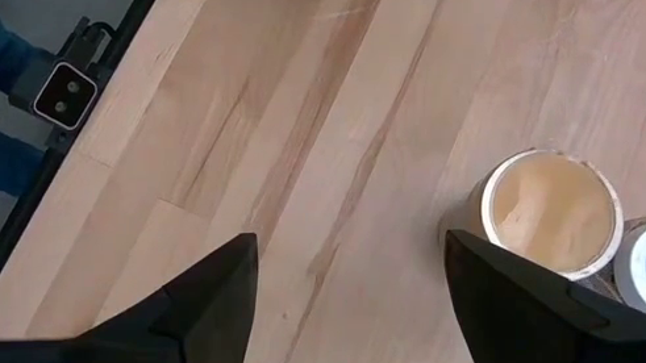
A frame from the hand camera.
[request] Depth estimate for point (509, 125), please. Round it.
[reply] 31 cm
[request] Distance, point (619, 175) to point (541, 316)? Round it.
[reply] 28 cm
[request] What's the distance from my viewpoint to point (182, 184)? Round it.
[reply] 32 cm
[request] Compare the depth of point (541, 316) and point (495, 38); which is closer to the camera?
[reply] Point (541, 316)
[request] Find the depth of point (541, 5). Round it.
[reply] 33 cm
